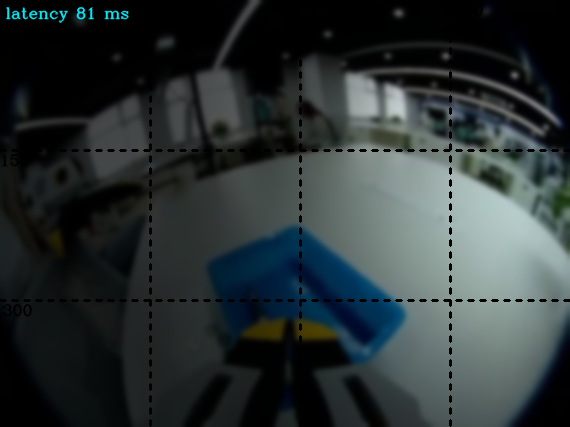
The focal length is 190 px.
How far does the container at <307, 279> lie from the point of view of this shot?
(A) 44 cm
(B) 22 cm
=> (B) 22 cm
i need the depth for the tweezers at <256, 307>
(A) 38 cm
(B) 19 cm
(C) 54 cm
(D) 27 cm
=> (B) 19 cm
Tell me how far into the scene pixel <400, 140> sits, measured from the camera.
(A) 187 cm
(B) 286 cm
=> (B) 286 cm
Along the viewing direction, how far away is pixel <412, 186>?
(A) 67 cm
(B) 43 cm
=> (B) 43 cm
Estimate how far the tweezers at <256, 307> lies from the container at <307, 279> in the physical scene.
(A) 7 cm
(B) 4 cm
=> (A) 7 cm
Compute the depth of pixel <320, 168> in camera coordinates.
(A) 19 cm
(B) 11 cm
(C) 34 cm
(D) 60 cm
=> (D) 60 cm
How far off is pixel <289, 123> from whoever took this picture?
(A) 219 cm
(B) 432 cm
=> (A) 219 cm
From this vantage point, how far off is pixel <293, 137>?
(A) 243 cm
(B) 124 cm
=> (A) 243 cm
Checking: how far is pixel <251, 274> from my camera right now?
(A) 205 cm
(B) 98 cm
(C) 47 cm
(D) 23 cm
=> (D) 23 cm
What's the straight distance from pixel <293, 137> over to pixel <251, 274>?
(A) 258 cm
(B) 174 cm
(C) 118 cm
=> (A) 258 cm
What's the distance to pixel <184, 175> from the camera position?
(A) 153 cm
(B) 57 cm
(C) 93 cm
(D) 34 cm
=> (B) 57 cm
